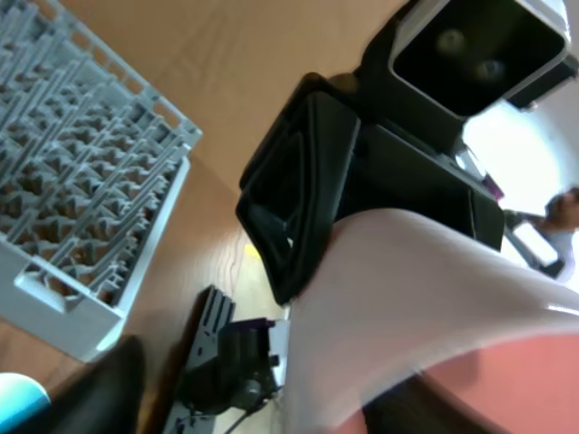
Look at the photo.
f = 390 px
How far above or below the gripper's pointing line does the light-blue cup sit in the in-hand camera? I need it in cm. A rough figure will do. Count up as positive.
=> -20
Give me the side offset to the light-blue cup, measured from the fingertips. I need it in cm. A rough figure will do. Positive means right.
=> -21
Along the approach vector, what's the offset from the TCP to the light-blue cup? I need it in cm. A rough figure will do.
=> 15
